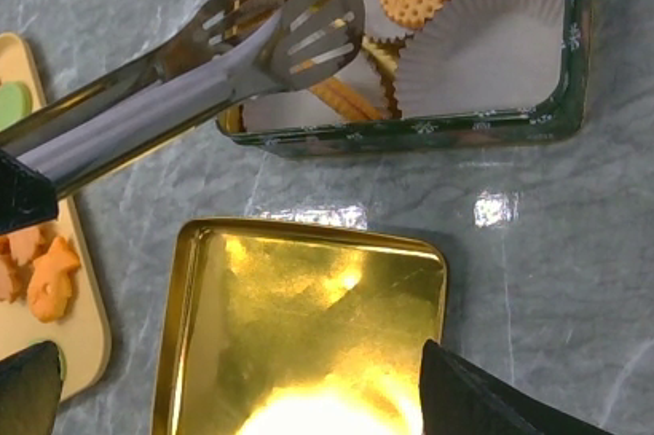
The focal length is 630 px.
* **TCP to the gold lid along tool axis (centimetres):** 10.2
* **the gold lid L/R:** right
